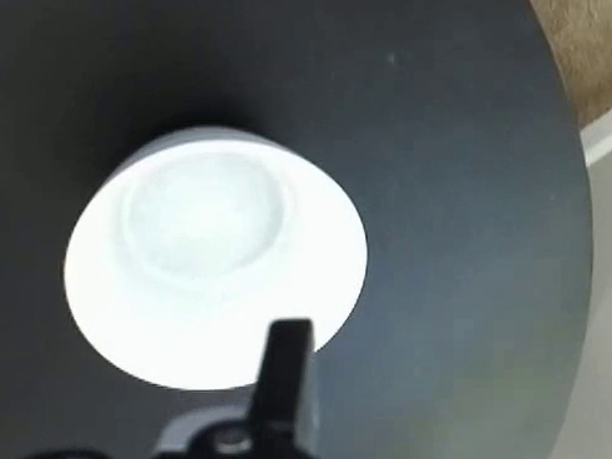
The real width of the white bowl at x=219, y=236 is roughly 0.16 m.
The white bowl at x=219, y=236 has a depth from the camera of 0.58 m.
